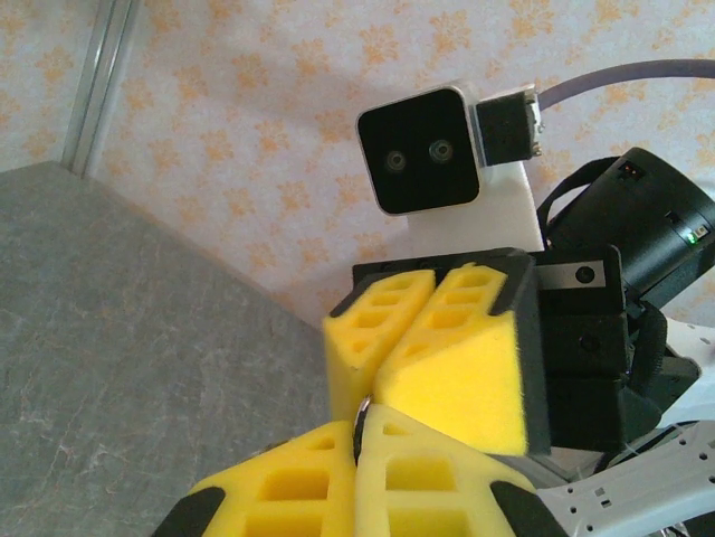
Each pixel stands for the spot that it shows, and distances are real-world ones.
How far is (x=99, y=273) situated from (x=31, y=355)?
0.151 m

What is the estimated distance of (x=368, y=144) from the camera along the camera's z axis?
0.564ft

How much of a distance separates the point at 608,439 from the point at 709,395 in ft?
0.597

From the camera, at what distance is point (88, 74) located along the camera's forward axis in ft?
2.105

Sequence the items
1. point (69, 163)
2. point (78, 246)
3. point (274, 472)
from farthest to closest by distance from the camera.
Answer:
point (69, 163) → point (78, 246) → point (274, 472)

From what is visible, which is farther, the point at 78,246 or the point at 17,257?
the point at 78,246

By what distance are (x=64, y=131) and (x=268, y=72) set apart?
0.343 meters

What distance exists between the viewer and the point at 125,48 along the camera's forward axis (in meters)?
0.641

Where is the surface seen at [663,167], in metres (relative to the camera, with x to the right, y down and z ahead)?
(0.139, -0.046, 0.194)

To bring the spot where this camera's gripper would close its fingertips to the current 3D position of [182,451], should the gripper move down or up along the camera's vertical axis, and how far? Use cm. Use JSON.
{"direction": "down", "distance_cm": 15.3}

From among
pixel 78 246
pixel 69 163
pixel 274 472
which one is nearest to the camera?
pixel 274 472

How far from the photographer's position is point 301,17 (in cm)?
57.9

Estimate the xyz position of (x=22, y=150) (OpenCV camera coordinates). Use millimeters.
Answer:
(-476, -172, 629)

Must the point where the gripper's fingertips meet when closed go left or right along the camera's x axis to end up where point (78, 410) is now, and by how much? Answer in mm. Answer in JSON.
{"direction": "left", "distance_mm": 269}

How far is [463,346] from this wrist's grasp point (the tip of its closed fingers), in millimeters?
30

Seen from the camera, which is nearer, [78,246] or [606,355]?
[606,355]

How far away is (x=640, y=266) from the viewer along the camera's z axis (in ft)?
0.649

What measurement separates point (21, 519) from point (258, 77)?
560 millimetres

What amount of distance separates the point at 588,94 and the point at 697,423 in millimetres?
391

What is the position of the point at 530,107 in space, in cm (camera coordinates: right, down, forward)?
(6.0, -5.4, 14.6)

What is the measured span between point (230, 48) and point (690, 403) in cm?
64.6

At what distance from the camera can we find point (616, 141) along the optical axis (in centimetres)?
56.4

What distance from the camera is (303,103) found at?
0.625 m

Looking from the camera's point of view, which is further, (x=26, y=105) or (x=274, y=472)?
(x=26, y=105)

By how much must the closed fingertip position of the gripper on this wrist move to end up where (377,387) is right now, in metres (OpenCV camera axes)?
(0.004, -0.009, 0.002)

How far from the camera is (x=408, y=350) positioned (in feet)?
0.337

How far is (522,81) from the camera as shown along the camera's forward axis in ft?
1.831
